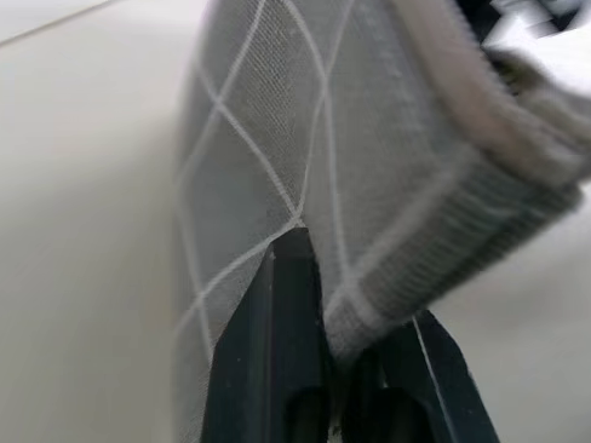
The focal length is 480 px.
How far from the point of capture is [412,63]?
6.3 cm

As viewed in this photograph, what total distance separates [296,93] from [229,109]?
34 mm

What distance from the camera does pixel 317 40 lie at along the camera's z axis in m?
0.089

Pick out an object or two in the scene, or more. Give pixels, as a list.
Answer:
- fabric [298, 105]

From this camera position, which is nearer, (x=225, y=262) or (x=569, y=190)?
(x=569, y=190)

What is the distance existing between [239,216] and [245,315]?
0.056 m

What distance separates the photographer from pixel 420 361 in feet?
0.204

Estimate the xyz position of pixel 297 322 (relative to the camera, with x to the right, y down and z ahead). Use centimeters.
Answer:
(0.0, 1.3, 6.2)

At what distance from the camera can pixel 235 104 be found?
124mm

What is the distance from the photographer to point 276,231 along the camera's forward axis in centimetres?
10.3

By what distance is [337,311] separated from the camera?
0.064 meters

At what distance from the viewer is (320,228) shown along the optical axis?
0.248 ft

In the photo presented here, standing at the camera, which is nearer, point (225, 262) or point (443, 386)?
point (443, 386)

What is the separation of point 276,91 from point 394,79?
4.7cm

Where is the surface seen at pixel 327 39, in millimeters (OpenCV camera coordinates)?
(6, -33, 85)

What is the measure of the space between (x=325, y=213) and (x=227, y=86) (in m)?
0.067

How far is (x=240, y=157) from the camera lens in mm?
122
